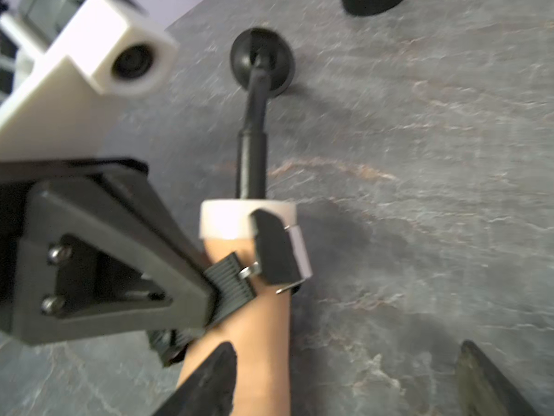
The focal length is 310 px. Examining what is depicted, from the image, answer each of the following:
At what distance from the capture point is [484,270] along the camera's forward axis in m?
0.157

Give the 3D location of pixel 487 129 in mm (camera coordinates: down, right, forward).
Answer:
(-54, 157, 200)

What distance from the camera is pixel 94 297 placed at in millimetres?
156

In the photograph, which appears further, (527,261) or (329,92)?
(329,92)

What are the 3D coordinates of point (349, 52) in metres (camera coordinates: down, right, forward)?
(-0.166, 0.084, 0.334)

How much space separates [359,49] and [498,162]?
20.9cm

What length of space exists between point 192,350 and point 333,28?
0.373 metres

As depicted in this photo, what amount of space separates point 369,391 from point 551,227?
13.3cm

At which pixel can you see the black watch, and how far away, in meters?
(229, 286), 0.143 meters

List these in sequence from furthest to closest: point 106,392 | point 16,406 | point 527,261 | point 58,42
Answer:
point 16,406
point 106,392
point 527,261
point 58,42

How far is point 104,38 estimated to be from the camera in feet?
0.397

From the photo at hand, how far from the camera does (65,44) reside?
0.122 m

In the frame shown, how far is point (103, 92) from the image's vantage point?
13.3 cm

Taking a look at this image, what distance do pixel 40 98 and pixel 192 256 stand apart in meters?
0.079

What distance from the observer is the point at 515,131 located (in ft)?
0.617

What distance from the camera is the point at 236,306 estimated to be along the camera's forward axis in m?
0.142

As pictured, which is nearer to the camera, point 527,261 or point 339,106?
point 527,261

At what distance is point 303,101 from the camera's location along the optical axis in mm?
321
